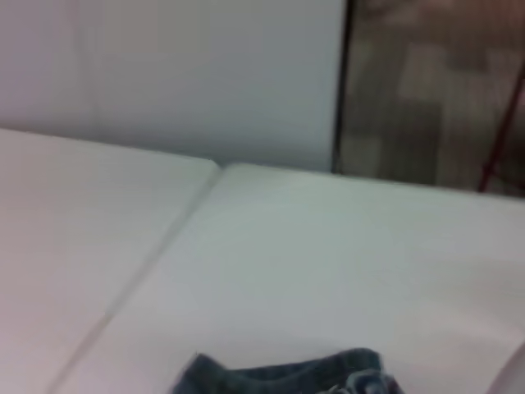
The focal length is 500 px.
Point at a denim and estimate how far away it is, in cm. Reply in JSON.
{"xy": [353, 371], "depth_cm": 42.2}
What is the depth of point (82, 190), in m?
0.701
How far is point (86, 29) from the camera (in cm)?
73.8
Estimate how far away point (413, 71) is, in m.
2.492
